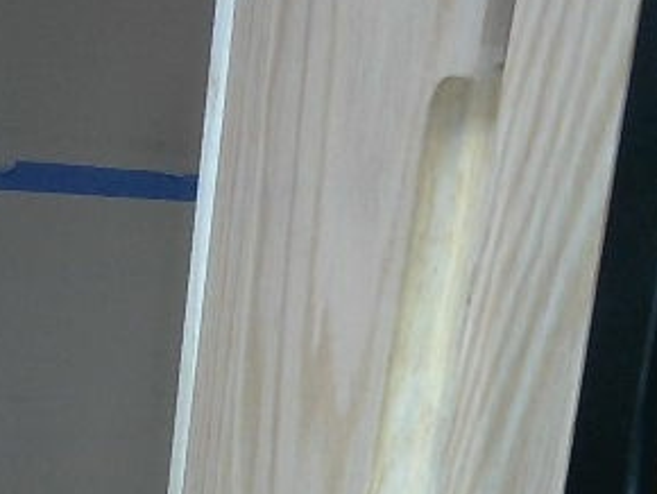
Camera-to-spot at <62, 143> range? It's about 349 millimeters away.
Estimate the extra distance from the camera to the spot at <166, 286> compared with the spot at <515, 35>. It's 167 millimeters farther away.
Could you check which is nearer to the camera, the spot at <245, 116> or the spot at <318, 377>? The spot at <318, 377> is nearer.
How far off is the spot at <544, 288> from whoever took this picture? Looks like 199 millimeters.
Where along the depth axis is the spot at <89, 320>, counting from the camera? The camera is 367 millimeters from the spot at <89, 320>.
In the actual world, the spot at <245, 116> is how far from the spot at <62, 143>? Looks like 62 millimeters.
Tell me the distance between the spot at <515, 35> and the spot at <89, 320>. approx 209 millimeters
